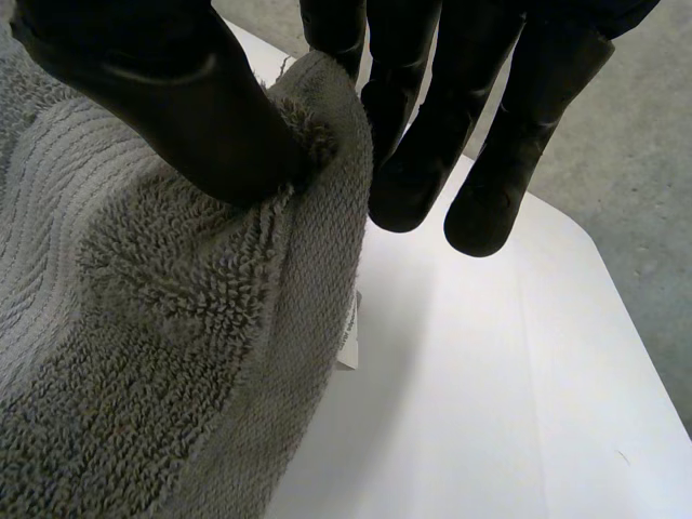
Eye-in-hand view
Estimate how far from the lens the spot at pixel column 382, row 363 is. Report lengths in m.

0.191 m

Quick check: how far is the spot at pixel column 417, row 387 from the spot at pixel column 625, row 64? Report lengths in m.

0.473 m

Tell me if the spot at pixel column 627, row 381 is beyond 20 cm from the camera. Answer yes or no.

Yes

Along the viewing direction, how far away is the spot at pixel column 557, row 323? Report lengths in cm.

29.7 cm

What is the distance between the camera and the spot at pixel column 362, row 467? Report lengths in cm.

15.3 cm

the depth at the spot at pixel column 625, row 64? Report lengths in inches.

18.2 in

